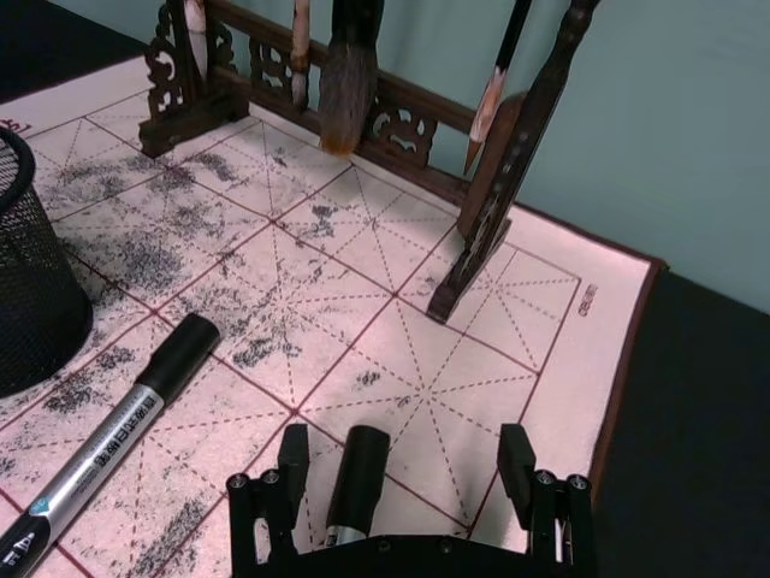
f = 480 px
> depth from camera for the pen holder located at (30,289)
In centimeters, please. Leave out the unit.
20.3
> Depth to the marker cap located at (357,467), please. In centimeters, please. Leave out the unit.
20.6
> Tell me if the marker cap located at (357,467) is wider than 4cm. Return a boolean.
False
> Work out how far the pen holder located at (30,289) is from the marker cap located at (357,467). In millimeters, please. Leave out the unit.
161
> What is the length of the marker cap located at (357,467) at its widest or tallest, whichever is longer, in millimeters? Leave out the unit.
43
